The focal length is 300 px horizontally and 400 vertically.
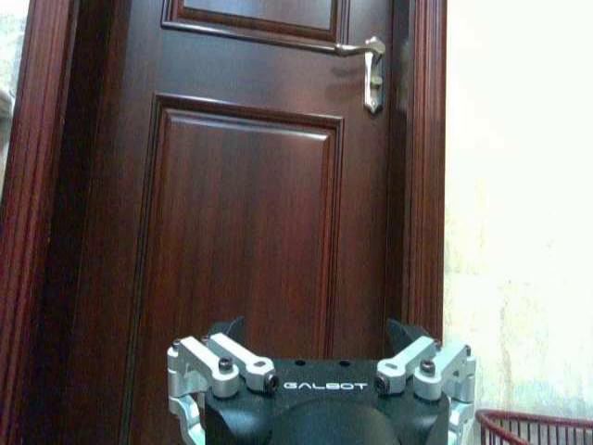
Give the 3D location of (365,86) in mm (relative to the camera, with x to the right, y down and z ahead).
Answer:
(154, -252, 729)

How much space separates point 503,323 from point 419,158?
29.9cm

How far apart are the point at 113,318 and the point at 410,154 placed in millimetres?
673

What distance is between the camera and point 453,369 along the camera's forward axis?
5.40 inches

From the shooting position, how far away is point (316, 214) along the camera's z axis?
2.278 ft

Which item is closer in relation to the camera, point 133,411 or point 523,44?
point 133,411

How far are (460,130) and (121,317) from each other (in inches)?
30.54

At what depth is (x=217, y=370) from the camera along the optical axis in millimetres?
137

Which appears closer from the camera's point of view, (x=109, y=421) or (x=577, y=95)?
(x=109, y=421)

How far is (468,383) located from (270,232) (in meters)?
0.56

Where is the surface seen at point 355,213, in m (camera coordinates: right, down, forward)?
(0.124, -0.021, 0.702)

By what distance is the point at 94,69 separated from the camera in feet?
2.09

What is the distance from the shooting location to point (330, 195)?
0.70 m

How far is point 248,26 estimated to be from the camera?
0.72 meters

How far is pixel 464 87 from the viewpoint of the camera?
64.8cm

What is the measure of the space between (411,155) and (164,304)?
574 millimetres

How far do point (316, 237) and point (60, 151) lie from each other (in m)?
0.52

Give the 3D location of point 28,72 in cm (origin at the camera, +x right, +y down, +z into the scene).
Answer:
(-50.2, -20.9, 54.9)

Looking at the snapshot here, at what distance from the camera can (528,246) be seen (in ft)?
2.05

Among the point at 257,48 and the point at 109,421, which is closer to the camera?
the point at 109,421

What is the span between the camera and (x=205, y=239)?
0.67 m
